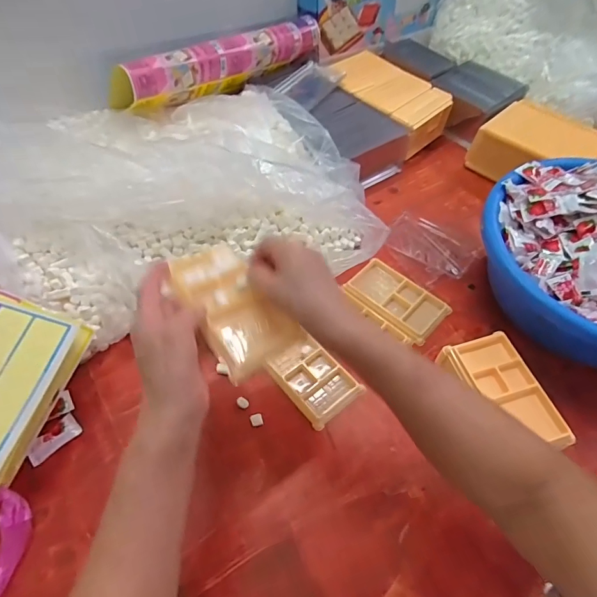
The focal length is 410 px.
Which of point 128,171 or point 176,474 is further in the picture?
point 128,171

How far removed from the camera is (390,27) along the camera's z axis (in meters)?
0.88

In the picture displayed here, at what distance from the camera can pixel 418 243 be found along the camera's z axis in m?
0.67

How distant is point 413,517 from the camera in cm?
43.6

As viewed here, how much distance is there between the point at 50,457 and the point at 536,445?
1.582ft

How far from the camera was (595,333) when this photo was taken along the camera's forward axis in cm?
43.7

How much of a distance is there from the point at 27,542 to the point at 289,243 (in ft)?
1.28

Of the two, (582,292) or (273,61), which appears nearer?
(582,292)

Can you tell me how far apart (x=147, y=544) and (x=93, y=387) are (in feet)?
0.97

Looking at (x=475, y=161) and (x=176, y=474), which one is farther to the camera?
(x=475, y=161)

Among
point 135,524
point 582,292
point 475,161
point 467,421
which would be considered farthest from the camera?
point 475,161

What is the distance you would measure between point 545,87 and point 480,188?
282 millimetres

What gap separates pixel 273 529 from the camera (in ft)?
1.39

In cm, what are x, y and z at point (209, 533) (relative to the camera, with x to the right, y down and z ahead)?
(-9.0, 23.8, 41.9)

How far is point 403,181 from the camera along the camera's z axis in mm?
741

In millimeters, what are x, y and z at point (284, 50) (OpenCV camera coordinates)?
(-27, -463, 774)

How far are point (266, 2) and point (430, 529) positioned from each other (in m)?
0.95

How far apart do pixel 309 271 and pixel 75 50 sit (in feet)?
2.47

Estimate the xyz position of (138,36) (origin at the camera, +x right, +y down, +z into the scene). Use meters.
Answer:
(-0.325, -0.532, 0.839)

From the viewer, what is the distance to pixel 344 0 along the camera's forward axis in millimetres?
797

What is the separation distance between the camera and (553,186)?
0.56m

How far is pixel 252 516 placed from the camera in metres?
0.43

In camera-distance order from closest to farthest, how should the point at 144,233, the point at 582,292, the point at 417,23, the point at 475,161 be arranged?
the point at 582,292 → the point at 144,233 → the point at 475,161 → the point at 417,23
